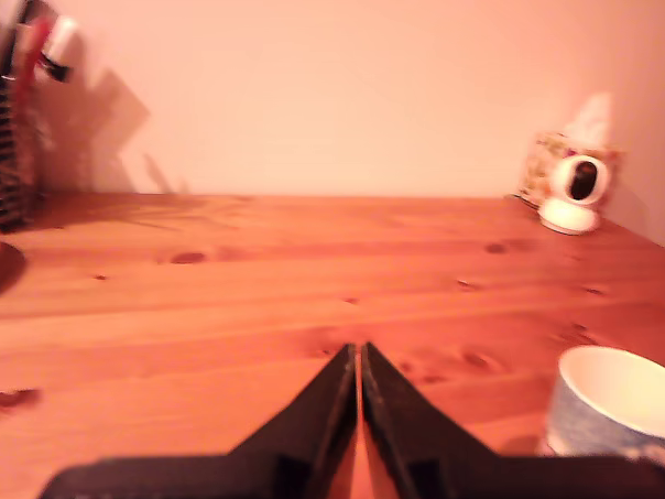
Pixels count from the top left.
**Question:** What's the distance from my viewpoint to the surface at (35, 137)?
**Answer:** In this image, the depth of the surface at (35, 137) is roughly 64.9 centimeters.

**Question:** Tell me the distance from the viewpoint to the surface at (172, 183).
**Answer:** The surface at (172, 183) appears at a camera distance of 73.1 centimeters.

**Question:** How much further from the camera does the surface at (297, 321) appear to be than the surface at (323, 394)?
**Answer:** Subtracting the depth of the surface at (323, 394) from that of the surface at (297, 321) gives 36.9 centimeters.

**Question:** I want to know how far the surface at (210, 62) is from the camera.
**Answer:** The range from the camera to the surface at (210, 62) is 66.5 centimeters.

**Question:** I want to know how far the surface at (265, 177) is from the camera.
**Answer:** Measured from the camera, the surface at (265, 177) is 76.9 centimeters away.

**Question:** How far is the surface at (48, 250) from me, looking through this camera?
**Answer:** The image puts the surface at (48, 250) at a depth of 53.5 centimeters.

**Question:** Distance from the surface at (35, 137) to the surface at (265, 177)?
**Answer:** distance from the surface at (265, 177) to the surface at (35, 137) is roughly 30.7 centimeters

